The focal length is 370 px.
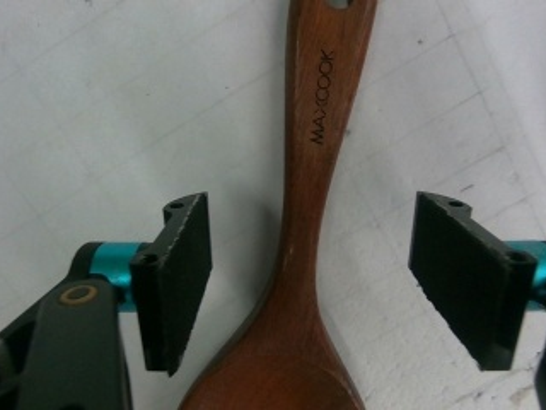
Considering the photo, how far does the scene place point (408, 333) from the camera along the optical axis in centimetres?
13.2

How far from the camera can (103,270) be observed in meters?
0.07

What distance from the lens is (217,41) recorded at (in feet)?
0.35

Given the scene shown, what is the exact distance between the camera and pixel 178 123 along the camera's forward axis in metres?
0.11

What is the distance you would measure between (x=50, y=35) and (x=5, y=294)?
0.09m

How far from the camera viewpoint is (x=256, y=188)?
11.8 centimetres

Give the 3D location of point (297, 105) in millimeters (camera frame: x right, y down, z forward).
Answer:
(7, -27, 101)

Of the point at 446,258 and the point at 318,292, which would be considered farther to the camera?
the point at 318,292

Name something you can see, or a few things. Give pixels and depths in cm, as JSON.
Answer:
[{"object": "brown wooden spoon", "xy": [313, 222], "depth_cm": 11.0}]

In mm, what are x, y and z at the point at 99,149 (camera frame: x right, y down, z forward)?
(-53, -17, 114)

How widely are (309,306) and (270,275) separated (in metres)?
0.01

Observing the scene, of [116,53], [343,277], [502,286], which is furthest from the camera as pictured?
[343,277]

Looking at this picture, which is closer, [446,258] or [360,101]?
[446,258]

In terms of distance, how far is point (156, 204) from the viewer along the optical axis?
12.0cm

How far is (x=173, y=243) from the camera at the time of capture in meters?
0.07

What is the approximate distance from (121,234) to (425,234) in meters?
0.09

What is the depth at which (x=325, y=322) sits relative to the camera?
0.429ft

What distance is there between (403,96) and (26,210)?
124mm
